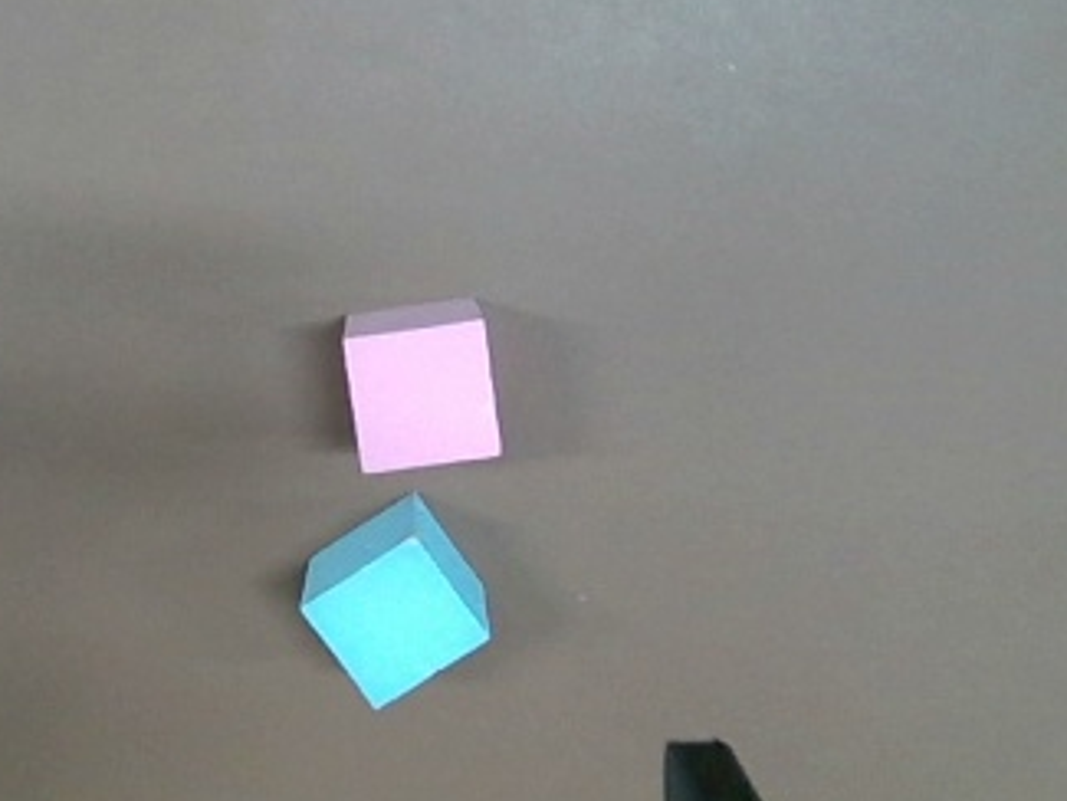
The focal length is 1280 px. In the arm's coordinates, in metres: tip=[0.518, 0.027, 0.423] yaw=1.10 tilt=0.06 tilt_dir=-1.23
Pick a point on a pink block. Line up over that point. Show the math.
Pink block: at (418, 356)
Spot straight below the gripper: (384, 275)
Gap right in the picture ≈ 0.015 m
Gap up in the picture ≈ -0.025 m
Picture right, in the arm's axes = (cos(yaw), sin(yaw)) = (cos(1.10), sin(1.10)) = (0.454, 0.891)
Picture up, in the arm's axes = (-sin(yaw), cos(yaw)) = (-0.891, 0.454)
Move = gap right × picture right + gap up × picture up = 0.015 × (0.454, 0.891) + (-0.025) × (-0.891, 0.454) = (0.029, 0.002) m
Goal = tip + move = (0.518, 0.027) + (0.029, 0.002) = (0.547, 0.029) m
Length of the move = √(0.029² + 0.002²) = 0.029 m
Lined up already (within 0.02 m)? 0.029 ≥ 0.02, so no
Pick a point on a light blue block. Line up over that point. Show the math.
Light blue block: at (395, 602)
Spot straight below the gripper: (384, 275)
Gap right in the picture ≈ 0.005 m
Gap up in the picture ≈ -0.135 m
Picture right, in the arm's axes = (cos(yaw), sin(yaw)) = (cos(1.10), sin(1.10)) = (0.454, 0.891)
Picture up, in the arm's axes = (-sin(yaw), cos(yaw)) = (-0.891, 0.454)
Move = gap right × picture right + gap up × picture up = 0.005 × (0.454, 0.891) + (-0.135) × (-0.891, 0.454) = (0.123, -0.057) m
Goal = tip + move = (0.518, 0.027) + (0.123, -0.057) = (0.641, -0.030) m
Length of the move = √(0.123² + (-0.057)²) = 0.136 m
Lined up already (within 0.02 m)? 0.136 ≥ 0.02, so no
